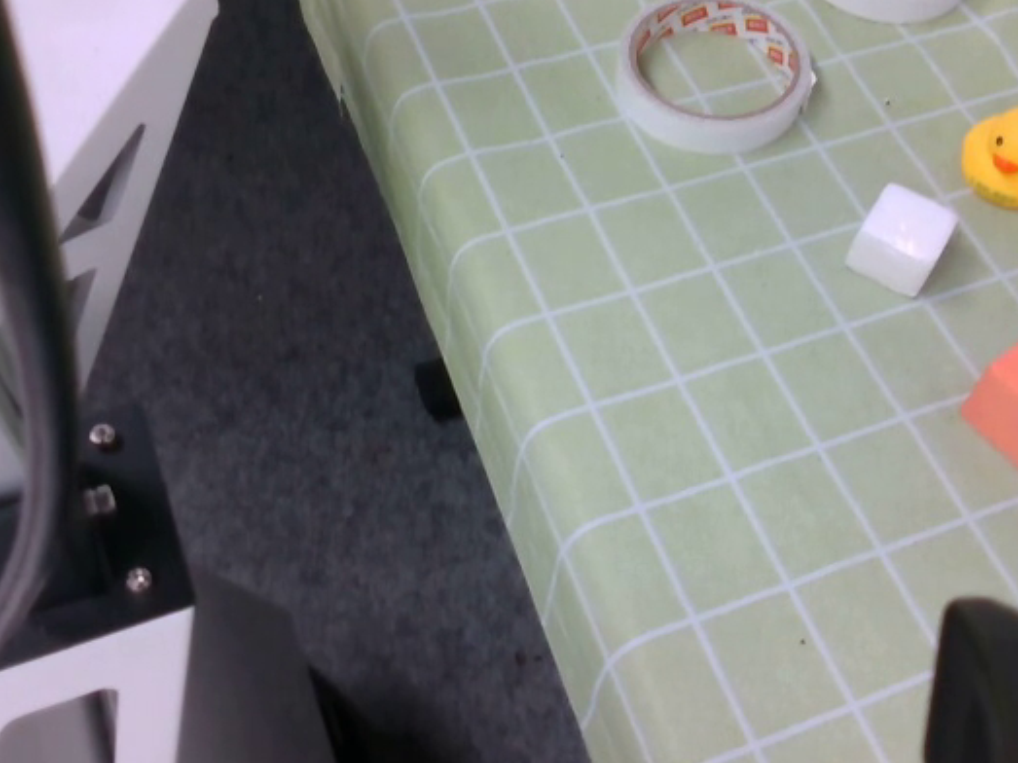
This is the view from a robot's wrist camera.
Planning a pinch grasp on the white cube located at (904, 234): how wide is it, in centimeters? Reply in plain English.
The white cube located at (904, 234) is approximately 3.4 cm in width.
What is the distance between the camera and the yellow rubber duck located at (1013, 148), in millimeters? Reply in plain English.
Seen from the camera, the yellow rubber duck located at (1013, 148) lies at a depth of 532 mm.
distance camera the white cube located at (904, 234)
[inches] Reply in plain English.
The camera is separated from the white cube located at (904, 234) by 20.1 in.
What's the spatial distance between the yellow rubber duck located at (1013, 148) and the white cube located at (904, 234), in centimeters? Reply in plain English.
The segment joining the yellow rubber duck located at (1013, 148) and the white cube located at (904, 234) has a length of 7.2 cm.
